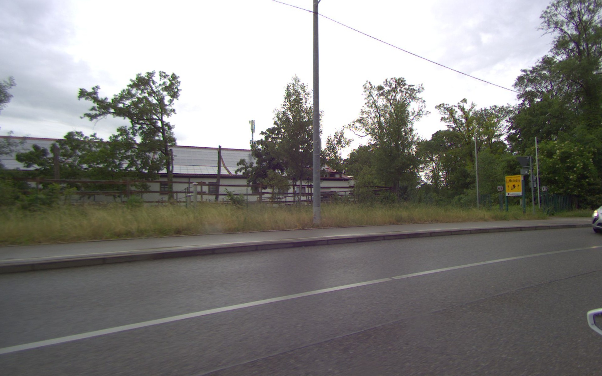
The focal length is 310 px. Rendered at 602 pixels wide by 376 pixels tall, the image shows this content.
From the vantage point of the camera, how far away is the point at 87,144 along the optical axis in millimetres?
37823

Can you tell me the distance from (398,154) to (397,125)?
9.26ft

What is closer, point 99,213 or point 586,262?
point 586,262

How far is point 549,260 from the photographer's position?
6801mm

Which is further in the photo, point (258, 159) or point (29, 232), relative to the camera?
point (258, 159)

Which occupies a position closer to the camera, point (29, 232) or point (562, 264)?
point (562, 264)

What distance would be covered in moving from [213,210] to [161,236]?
2.77m

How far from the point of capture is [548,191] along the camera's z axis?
83.7 feet

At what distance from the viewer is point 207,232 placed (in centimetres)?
954

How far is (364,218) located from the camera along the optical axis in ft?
43.2

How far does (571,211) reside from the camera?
2208 cm

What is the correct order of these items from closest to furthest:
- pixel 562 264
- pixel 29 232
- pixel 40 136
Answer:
pixel 562 264 → pixel 29 232 → pixel 40 136

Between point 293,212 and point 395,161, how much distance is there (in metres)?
9.98

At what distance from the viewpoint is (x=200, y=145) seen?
62.4m

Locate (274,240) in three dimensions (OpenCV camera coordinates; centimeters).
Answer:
(-71, 119, 765)

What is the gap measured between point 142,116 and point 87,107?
5657mm

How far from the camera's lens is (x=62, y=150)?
3494cm

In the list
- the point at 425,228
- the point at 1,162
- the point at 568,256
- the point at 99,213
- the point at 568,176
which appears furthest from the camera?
the point at 1,162

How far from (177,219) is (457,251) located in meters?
8.28

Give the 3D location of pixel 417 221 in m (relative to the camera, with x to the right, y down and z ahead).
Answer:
(5.10, 1.34, 13.80)

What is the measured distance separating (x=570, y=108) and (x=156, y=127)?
47148 millimetres

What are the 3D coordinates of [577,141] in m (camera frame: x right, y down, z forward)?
(22.50, -3.85, 25.38)

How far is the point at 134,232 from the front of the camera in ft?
29.0
